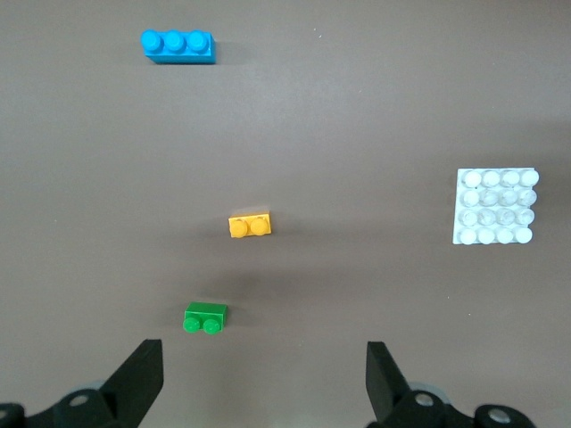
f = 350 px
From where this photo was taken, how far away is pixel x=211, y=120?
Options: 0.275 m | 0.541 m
0.541 m
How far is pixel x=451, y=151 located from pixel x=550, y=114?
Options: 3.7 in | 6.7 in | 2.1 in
6.7 in
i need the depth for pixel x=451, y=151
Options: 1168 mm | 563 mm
563 mm
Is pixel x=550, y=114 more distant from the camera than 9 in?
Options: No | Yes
Yes
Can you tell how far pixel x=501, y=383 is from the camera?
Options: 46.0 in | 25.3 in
25.3 in
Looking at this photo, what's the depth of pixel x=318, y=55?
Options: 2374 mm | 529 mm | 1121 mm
529 mm
